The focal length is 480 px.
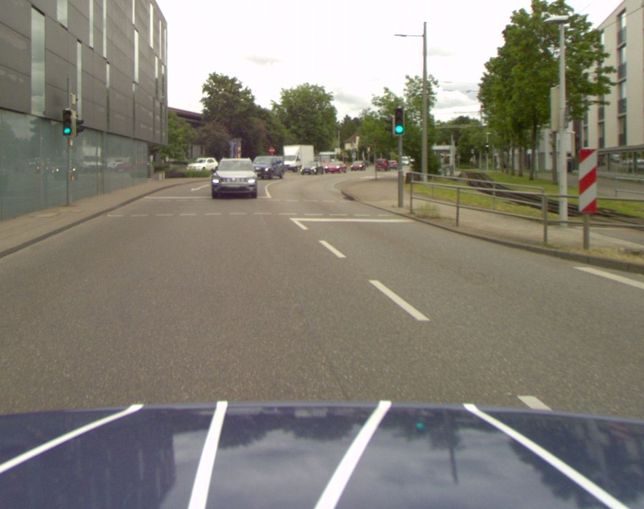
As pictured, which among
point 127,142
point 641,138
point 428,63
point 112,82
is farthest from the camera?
point 641,138

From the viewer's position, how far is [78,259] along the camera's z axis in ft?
26.0

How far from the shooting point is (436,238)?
1001 cm

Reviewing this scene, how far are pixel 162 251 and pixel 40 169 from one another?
7.48 m

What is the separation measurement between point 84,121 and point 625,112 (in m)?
41.0

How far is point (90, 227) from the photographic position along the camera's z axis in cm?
1137

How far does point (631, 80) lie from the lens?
39291mm

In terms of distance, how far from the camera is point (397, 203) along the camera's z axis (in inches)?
648

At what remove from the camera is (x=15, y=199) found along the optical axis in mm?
11418

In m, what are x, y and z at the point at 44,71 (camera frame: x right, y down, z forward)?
(-8.47, -5.41, 12.60)

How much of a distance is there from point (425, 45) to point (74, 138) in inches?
854

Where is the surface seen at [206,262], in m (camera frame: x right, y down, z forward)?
(-2.01, 0.14, 8.02)

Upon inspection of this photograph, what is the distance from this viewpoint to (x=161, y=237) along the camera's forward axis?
10.1 meters

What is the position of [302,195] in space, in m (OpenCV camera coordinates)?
(-0.94, -2.31, 18.99)

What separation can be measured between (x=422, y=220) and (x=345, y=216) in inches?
72.7

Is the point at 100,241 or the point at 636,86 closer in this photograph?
the point at 100,241

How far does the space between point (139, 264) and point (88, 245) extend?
7.86 ft

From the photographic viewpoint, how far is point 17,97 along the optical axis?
1098 cm

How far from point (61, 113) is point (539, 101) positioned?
3100 centimetres

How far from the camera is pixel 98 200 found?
1769cm

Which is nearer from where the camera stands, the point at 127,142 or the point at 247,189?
the point at 247,189

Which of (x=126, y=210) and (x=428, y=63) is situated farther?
(x=428, y=63)

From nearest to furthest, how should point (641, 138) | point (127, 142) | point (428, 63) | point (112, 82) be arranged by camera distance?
point (112, 82) < point (127, 142) < point (428, 63) < point (641, 138)
